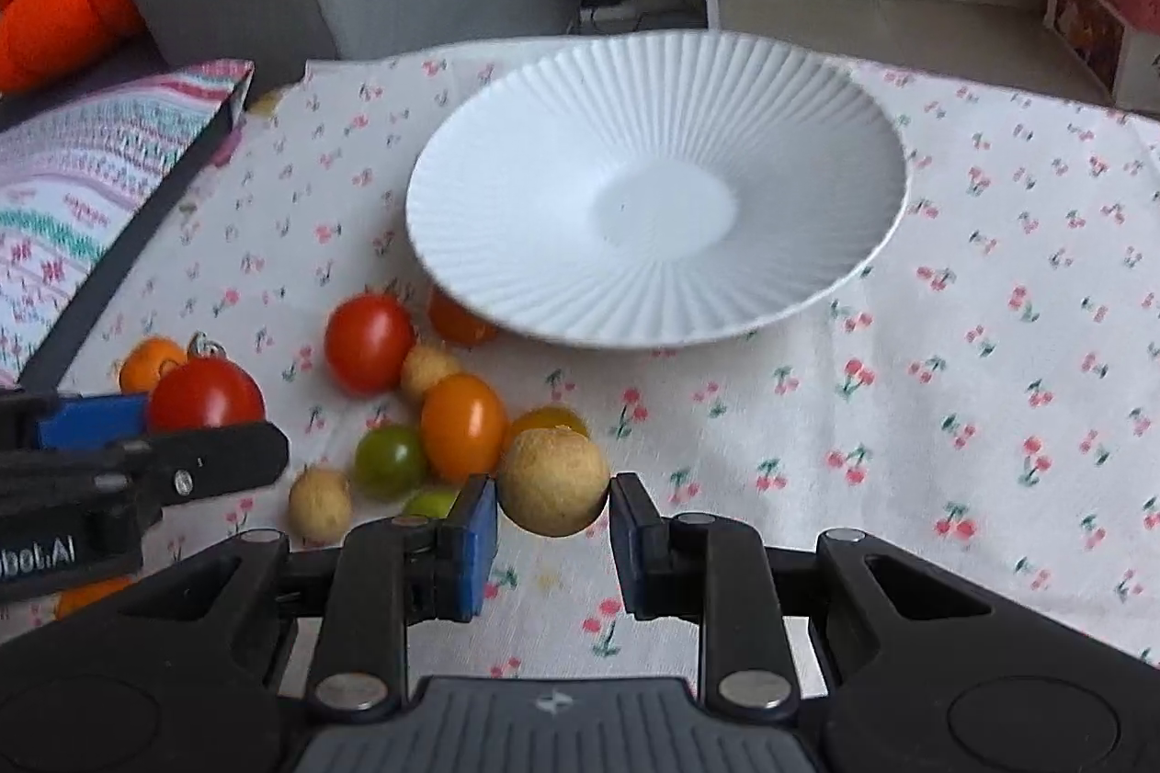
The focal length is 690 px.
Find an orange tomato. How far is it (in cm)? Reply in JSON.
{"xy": [461, 428], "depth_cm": 23.0}
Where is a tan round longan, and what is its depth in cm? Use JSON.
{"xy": [555, 482], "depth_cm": 13.6}
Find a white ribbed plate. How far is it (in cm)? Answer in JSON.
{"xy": [795, 259], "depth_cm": 24.1}
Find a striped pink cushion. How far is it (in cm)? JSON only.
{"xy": [4, 251], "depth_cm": 32.5}
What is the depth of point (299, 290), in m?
0.332
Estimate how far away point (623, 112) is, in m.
0.337
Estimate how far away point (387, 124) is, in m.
0.422
